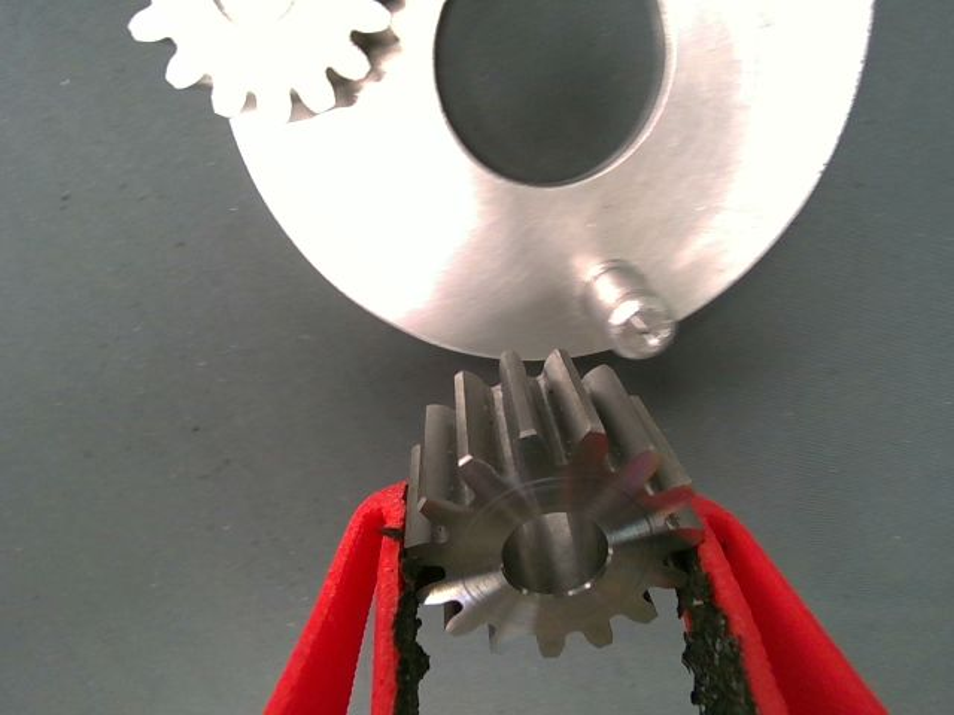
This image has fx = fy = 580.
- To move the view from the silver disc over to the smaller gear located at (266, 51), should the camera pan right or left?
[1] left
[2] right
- 1
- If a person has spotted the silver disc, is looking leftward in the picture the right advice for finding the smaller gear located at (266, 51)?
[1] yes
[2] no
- 1
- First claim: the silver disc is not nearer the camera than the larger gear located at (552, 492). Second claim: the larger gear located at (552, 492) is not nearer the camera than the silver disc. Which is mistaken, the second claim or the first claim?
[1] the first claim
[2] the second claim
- 2
